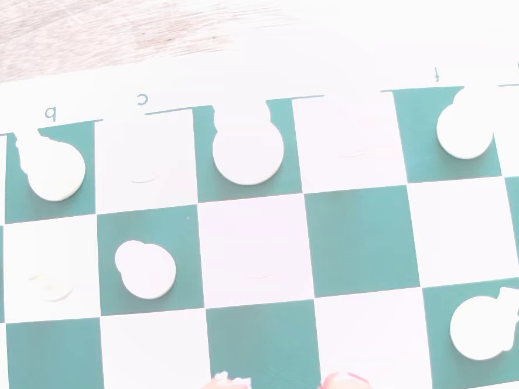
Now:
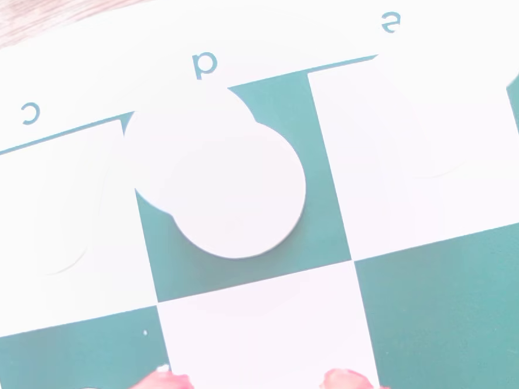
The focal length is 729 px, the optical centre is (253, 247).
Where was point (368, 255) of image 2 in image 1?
[312, 191]
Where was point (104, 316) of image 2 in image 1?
[167, 207]
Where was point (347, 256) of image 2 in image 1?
[300, 191]
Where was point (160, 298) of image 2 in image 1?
[199, 201]
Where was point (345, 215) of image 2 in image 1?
[302, 170]
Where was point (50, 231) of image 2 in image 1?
[144, 161]
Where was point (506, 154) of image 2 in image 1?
[392, 151]
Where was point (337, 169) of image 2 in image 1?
[301, 147]
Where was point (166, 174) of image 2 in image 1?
[213, 138]
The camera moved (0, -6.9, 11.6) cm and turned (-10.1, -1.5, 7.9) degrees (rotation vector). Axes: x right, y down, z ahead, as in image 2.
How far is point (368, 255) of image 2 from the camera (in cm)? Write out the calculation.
In image 1: (312, 191)
Lens distortion: small
With the camera's turn undone = (312, 191) rotated by (10.1, 1.5, -7.9) degrees = (316, 49)
Parallax in y = 49 − 255 = -206 px
Pixels from centre = 49 − 247 = -198 px
Depth = (focal length × move down − pixels from centre × move ahead) ÷ parallax = (729 × (-6.9) − (-198) × 11.6) ÷ (-206) = (-5030.1 − (-2296.8)) ÷ (-206) = -2733.3 ÷ (-206) = 13.3 cm
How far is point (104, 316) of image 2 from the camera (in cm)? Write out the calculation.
In image 1: (167, 207)
Lens distortion: small
With the camera's turn undone = (167, 207) rotated by (10.1, 1.5, -7.9) degrees = (171, 88)
Parallax in y = 88 − 316 = -228 px
Pixels from centre = 88 − 247 = -159 px
Depth = (focal length × move down − pixels from centre × move ahead) ÷ parallax = (729 × (-6.9) − (-159) × 11.6) ÷ (-228) = (-5030.1 − (-1844.4)) ÷ (-228) = -3185.7 ÷ (-228) = 14.0 cm
